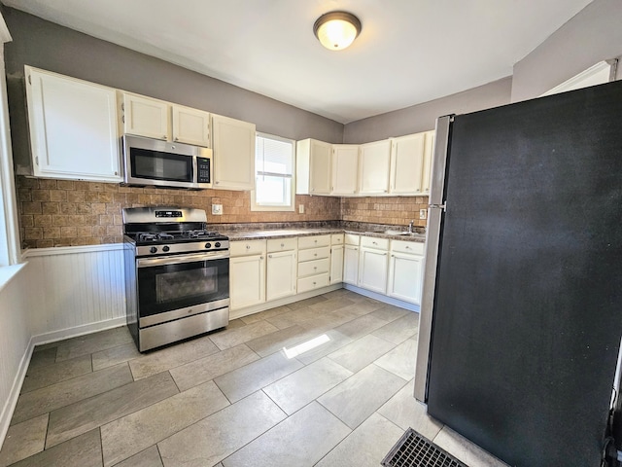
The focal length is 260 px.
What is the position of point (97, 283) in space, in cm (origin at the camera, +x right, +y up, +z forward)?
(-203, -48, 248)

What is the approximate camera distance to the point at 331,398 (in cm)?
177

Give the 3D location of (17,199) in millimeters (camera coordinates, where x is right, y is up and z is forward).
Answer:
(-2362, 270, 2105)

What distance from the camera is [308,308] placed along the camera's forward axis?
3283mm

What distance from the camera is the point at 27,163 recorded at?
6.84 feet

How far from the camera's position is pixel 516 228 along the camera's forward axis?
1236 millimetres

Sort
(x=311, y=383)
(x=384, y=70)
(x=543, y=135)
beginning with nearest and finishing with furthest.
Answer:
(x=543, y=135), (x=311, y=383), (x=384, y=70)

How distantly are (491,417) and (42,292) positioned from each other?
3388 mm

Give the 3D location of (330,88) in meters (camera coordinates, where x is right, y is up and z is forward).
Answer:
(0.25, 1.81, 3.25)

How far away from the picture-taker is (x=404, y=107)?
3.78 m

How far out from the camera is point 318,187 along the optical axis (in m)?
3.97

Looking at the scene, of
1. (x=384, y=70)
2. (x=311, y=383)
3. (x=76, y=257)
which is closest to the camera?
(x=311, y=383)

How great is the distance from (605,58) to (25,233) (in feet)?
14.6

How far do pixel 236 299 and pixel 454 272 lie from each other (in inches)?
86.3

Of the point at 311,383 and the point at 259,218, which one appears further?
the point at 259,218

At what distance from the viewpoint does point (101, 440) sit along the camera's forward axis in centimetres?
141

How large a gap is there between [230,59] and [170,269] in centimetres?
216

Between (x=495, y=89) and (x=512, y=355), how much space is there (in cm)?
303

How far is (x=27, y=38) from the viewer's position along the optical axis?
6.89ft

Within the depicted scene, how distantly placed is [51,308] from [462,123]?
346cm

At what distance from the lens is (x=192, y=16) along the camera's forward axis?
2.04 m

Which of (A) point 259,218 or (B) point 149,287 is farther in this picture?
(A) point 259,218

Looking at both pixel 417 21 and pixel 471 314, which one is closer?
pixel 471 314
